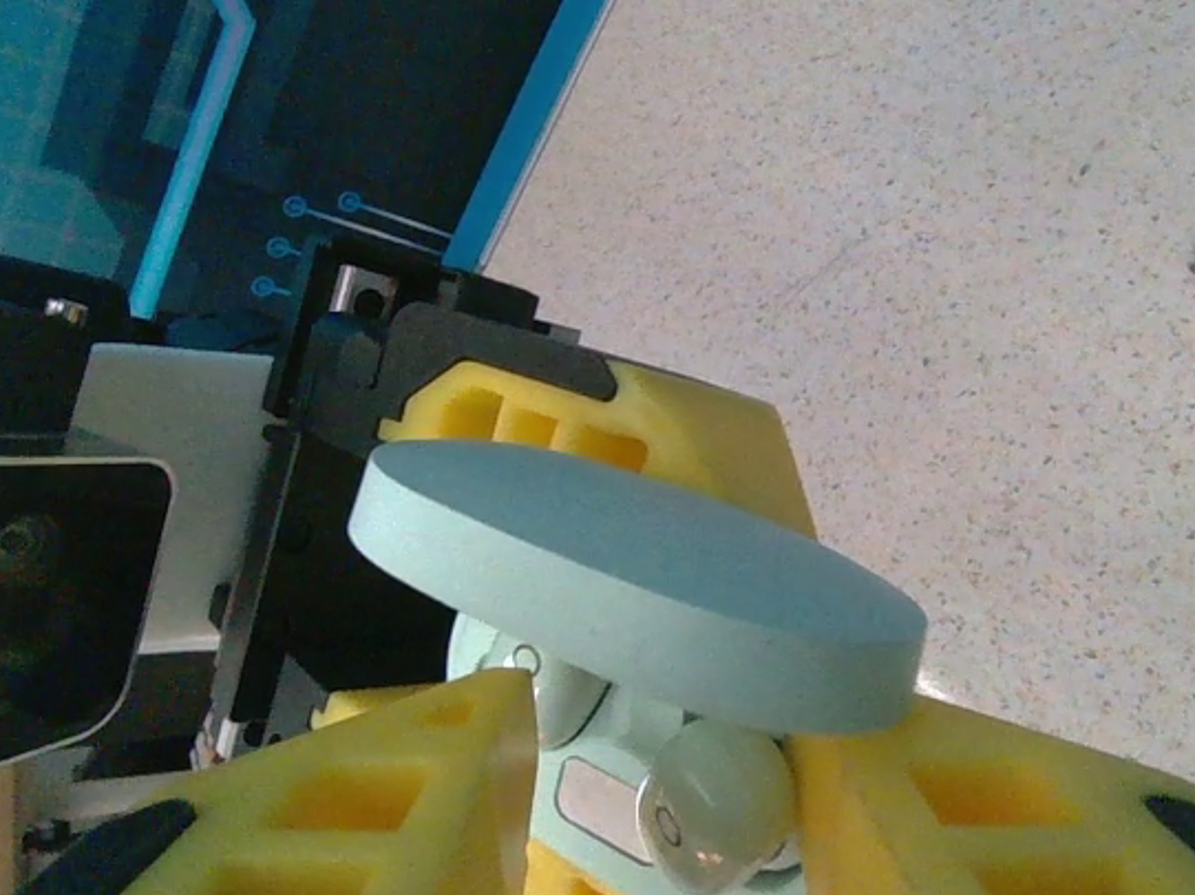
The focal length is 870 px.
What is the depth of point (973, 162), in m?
0.405
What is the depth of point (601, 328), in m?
0.581
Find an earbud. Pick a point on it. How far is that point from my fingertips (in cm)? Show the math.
Where the fingertips would meet: pixel (663, 710), depth ≈ 9.3 cm
Earbud: pixel (718, 790), depth ≈ 7.9 cm
Forward = object depth - fingertip depth = 7.9 - 9.3 = -1.4 cm
Right of the fingertips ≈ 0.5 cm
Down from the fingertips ≈ 0.2 cm
Straight-line distance = √(forward² + right² + down²) = √((-1.4)² + 0.5² + 0.2²) = 1.5 cm
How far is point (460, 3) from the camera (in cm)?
67.2
